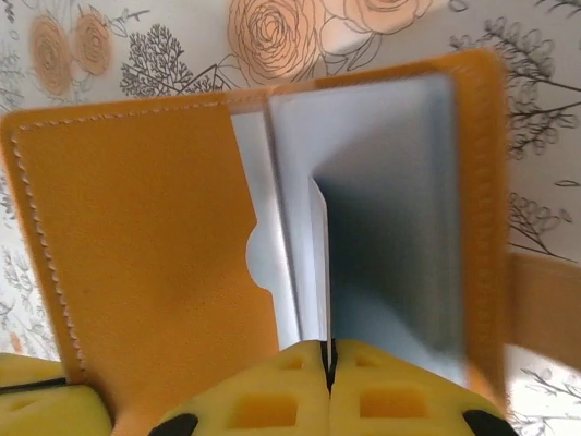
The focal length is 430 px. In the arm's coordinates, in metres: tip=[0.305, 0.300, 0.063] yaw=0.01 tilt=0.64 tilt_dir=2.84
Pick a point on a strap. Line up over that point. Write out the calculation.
Strap: pixel (576, 315)
Spot straight below the gripper: (397, 299)
Offset right in the picture ~ 0.043 m
Offset up in the picture ~ 0.003 m
Picture right, in the arm's axes = (cos(yaw), sin(yaw)) = (cos(0.01), sin(0.01)) = (1.000, 0.010)
Picture up, in the arm's axes = (-sin(yaw), cos(yaw)) = (-0.010, 1.000)
Move = offset right * picture right + offset up * picture up = 0.043 * (1.000, 0.010) + 0.003 * (-0.010, 1.000) = (0.043, 0.003) m
Target = tip + move = (0.305, 0.300) + (0.043, 0.003) = (0.348, 0.303) m
Length of the move = sqrt(0.043**2 + 0.003**2) = 0.043 m
Lined up before moving (within 0.02 m)? 0.043 >= 0.02, so no
